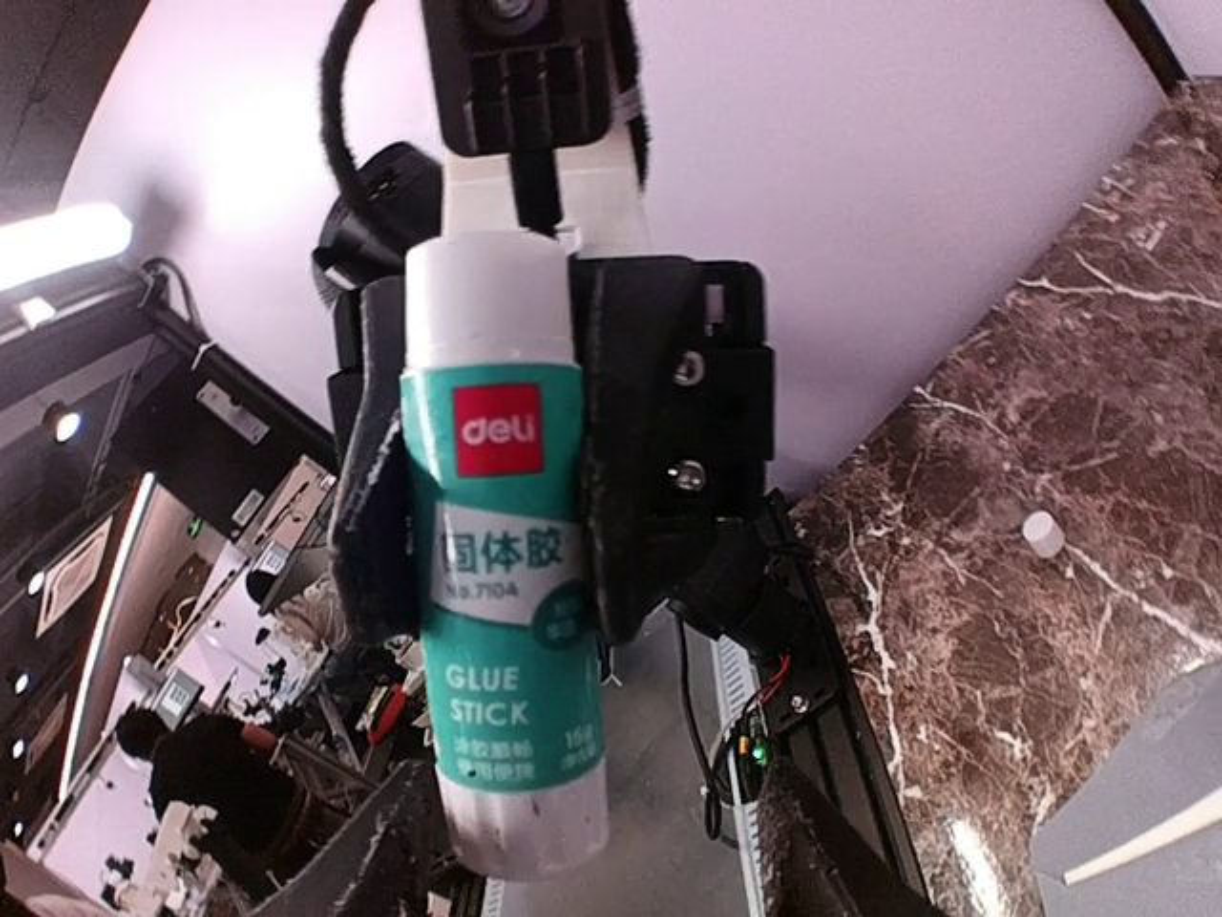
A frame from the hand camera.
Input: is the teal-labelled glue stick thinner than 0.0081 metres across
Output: No.
